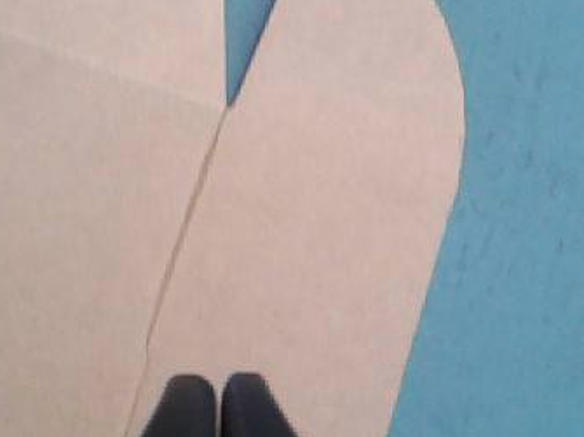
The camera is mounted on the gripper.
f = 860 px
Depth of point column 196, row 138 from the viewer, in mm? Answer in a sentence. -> Point column 196, row 138 sits 347 millimetres from the camera.
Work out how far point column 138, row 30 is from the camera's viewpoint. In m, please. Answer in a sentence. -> Measured from the camera, point column 138, row 30 is 0.349 metres away.
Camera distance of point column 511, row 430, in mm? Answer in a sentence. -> Looking through the camera, point column 511, row 430 is about 357 millimetres away.
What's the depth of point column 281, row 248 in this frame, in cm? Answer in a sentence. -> In this image, the depth of point column 281, row 248 is roughly 34.7 centimetres.
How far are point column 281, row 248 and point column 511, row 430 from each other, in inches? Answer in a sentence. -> Measured in 3D, the distance from point column 281, row 248 to point column 511, row 430 is 4.6 inches.
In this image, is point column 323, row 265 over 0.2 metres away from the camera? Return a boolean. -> True
